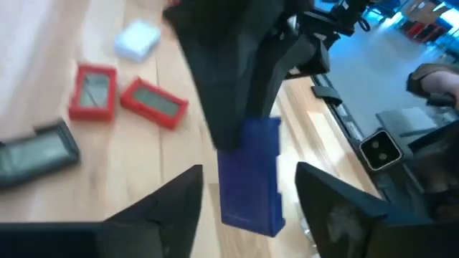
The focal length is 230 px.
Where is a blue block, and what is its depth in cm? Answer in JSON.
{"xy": [251, 199], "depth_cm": 12.3}
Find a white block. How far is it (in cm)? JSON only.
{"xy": [136, 40], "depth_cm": 28.4}
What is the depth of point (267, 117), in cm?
11.5
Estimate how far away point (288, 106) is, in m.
0.346
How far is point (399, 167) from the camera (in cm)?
28.8
